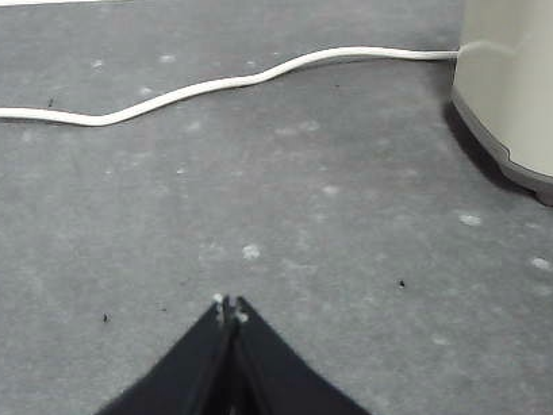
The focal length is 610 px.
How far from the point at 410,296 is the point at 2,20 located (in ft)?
1.897

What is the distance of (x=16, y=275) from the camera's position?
31.9 cm

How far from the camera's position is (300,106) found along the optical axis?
478 millimetres

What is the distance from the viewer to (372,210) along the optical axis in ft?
1.190

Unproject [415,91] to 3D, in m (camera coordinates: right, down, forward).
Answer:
(0.110, -0.092, 0.494)

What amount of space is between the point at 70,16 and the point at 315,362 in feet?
1.809

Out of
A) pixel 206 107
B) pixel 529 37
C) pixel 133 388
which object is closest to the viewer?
pixel 133 388

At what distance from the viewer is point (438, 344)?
11.03 inches

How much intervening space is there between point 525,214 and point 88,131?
0.985 ft

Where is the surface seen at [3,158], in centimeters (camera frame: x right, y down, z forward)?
(-19.1, -3.4, 41.9)

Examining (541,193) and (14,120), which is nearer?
(541,193)

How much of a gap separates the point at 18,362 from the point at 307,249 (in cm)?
15.5

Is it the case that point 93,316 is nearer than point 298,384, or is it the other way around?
point 298,384

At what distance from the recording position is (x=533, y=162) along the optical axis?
0.348 meters

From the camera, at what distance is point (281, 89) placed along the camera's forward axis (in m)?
0.503

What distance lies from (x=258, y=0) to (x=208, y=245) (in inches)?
17.68

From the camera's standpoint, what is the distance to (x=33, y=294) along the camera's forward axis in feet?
1.008

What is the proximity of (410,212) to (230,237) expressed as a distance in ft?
0.344

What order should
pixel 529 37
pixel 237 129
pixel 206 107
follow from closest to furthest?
pixel 529 37 → pixel 237 129 → pixel 206 107

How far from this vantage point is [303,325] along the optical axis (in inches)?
11.40

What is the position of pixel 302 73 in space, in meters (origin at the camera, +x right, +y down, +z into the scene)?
(0.022, -0.115, 0.528)

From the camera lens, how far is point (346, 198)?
0.374m

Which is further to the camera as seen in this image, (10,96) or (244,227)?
(10,96)
